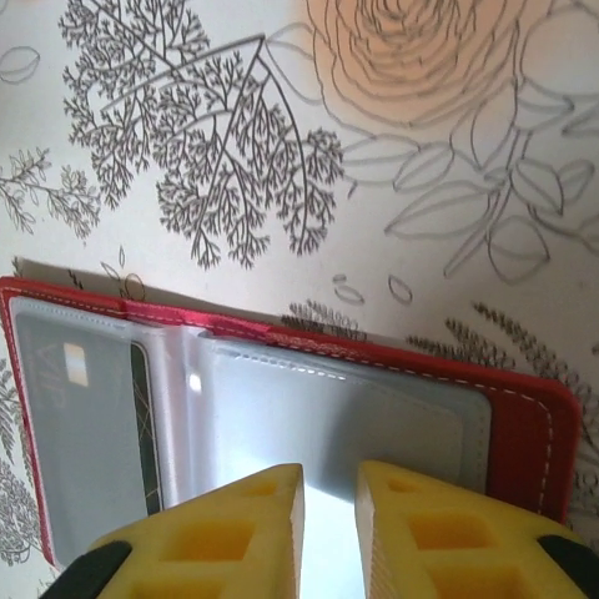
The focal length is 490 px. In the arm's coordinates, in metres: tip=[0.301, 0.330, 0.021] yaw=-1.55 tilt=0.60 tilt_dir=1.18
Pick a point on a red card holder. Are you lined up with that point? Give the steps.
Red card holder: at (535, 427)
Going straight down, the gripper lands at: (348, 470)
Gap right in the image ≈ 0.034 m
Gap up in the image ≈ 0.017 m
Image right, in the arm's axes = (cos(yaw), sin(yaw)) = (cos(-1.55), sin(-1.55)) = (0.021, -1.000)
Image up, in the arm's axes = (-sin(yaw), cos(yaw)) = (1.000, 0.021)
Move = gap right × image right + gap up × image up = 0.034 × (0.021, -1.000) + 0.017 × (1.000, 0.021) = (0.018, -0.034) m
New position = tip + move = (0.301, 0.330) + (0.018, -0.034) = (0.319, 0.296) m
Length of the move = √(0.018² + (-0.034)²) = 0.038 m
Lined up (within 0.02 m)? 0.038 ≥ 0.02, so no
